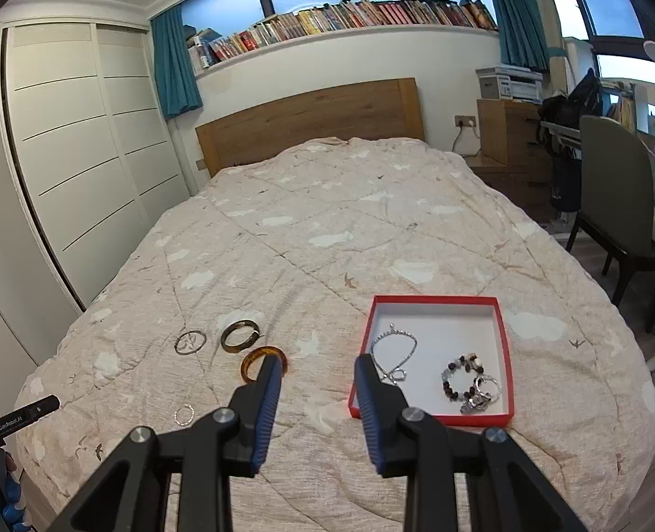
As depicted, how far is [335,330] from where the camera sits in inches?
17.83

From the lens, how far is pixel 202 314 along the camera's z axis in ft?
1.85

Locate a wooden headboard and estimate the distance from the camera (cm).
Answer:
(308,116), 170.3 cm

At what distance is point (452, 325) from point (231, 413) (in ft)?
1.35

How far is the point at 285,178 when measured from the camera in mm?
1339

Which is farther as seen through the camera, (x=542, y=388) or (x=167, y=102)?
(x=167, y=102)

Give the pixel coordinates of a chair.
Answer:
(616, 207)

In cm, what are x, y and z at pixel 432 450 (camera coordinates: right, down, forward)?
(2.8, 4.7, 5.9)

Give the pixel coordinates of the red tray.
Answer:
[432,298]

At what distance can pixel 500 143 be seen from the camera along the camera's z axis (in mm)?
1440

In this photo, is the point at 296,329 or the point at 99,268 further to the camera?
the point at 99,268

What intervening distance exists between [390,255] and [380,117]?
1439 mm

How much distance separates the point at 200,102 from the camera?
1670 mm

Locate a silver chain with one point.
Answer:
(395, 350)

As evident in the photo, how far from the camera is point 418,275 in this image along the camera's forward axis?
53.2 cm

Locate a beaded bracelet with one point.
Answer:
(460, 375)

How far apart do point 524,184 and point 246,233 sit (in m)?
1.70

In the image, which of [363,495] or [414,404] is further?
[414,404]

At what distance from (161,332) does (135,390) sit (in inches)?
5.87

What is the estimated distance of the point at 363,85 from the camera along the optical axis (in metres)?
1.57

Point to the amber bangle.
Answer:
[249, 361]

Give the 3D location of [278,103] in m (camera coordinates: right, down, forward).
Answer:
(-0.316, -1.103, 1.664)

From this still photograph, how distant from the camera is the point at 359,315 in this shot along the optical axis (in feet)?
1.56
